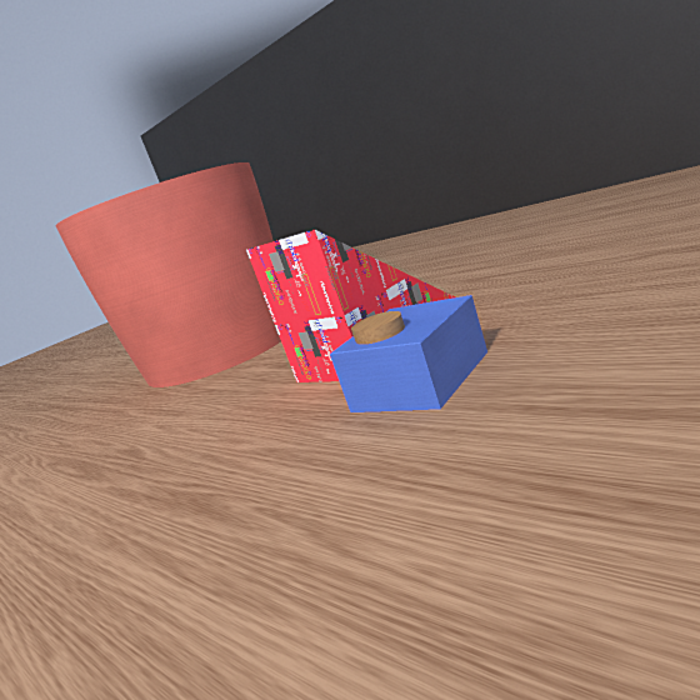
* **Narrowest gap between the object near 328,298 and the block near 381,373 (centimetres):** 1.1 cm
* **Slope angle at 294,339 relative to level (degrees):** 90°
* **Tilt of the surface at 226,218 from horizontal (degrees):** 87°
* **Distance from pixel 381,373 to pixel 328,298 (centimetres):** 6.9 cm
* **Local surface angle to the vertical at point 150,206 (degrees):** 2°
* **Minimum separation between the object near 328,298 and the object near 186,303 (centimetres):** 9.4 cm
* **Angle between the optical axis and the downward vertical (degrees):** 74°
